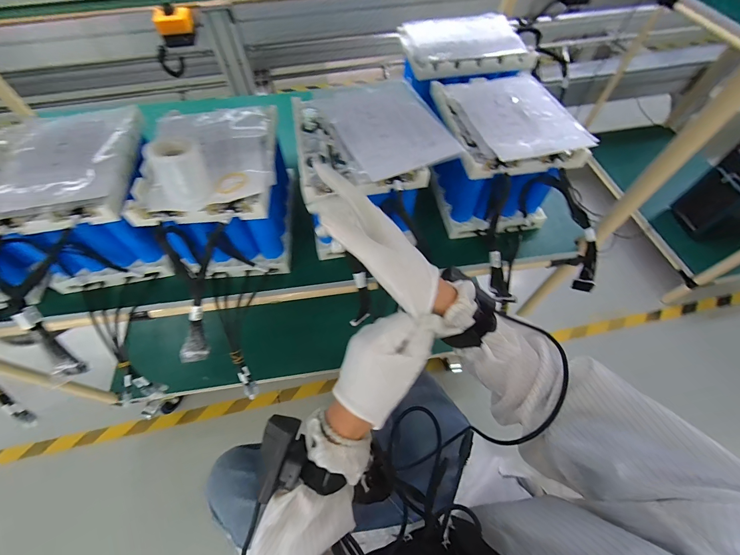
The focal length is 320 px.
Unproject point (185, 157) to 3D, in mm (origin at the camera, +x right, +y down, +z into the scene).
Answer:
(-230, -150, 394)

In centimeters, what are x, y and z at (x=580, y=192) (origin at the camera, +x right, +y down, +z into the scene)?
(97.0, -39.1, 146.2)

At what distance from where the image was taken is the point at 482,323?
0.323 m

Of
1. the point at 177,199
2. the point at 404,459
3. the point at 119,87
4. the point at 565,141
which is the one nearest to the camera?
the point at 177,199

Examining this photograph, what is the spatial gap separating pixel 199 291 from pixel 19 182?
0.297 meters

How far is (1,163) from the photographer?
453 mm

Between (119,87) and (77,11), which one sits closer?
(77,11)

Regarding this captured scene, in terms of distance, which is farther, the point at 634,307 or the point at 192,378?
the point at 634,307

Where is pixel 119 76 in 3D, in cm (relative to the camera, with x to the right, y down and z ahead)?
(-71.1, -56.9, 89.9)

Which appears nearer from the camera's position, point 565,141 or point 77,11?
point 565,141

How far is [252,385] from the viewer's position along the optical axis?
56.6cm

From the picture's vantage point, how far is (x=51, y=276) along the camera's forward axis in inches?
20.44

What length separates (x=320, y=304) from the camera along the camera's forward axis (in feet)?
2.745

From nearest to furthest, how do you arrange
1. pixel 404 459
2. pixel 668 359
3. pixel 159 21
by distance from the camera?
pixel 404 459 < pixel 159 21 < pixel 668 359

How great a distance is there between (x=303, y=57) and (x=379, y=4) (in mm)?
325

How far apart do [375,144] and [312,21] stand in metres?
0.782

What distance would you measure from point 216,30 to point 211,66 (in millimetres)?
100

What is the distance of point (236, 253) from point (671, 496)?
1.760ft

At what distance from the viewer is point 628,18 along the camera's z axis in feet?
3.344

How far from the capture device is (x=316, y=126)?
51.0 centimetres

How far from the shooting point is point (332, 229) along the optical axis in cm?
26.8

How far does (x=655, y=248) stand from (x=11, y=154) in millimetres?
1771

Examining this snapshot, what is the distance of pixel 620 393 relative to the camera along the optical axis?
30.8 cm
